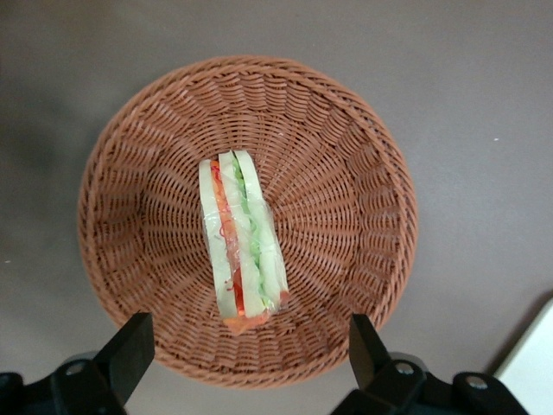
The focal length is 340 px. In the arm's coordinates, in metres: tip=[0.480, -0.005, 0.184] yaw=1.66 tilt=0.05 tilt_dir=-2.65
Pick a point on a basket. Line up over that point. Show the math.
Basket: pixel (346, 172)
Spot straight below the gripper: (262, 276)
Error right in the picture ≈ 0.075 m
Error up in the picture ≈ 0.071 m
Picture right, in the arm's axes = (cos(yaw), sin(yaw)) = (cos(1.66), sin(1.66)) = (-0.089, 0.996)
Picture up, in the arm's axes = (-sin(yaw), cos(yaw)) = (-0.996, -0.089)
Move = error right * picture right + error up * picture up = 0.075 * (-0.089, 0.996) + 0.071 * (-0.996, -0.089) = (-0.077, 0.068) m
Target = tip + move = (0.480, -0.005) + (-0.077, 0.068) = (0.403, 0.063) m
Distance to move = sqrt((-0.077)^2 + 0.068^2) = 0.103 m
Lined up already (within 0.02 m)? 0.103 >= 0.02, so no
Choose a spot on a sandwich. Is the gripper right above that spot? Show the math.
Sandwich: pixel (242, 244)
Spot straight below the gripper: (262, 276)
Error right in the picture ≈ -0.015 m
Error up in the picture ≈ 0.019 m
Picture right, in the arm's axes = (cos(yaw), sin(yaw)) = (cos(1.66), sin(1.66)) = (-0.089, 0.996)
Picture up, in the arm's axes = (-sin(yaw), cos(yaw)) = (-0.996, -0.089)
Move = error right * picture right + error up * picture up = -0.015 * (-0.089, 0.996) + 0.019 * (-0.996, -0.089) = (-0.018, -0.017) m
Target = tip + move = (0.480, -0.005) + (-0.018, -0.017) = (0.462, -0.022) m
Distance to move = sqrt((-0.018)^2 + (-0.017)^2) = 0.025 m
Lined up (within 0.02 m)? 0.025 >= 0.02, so no
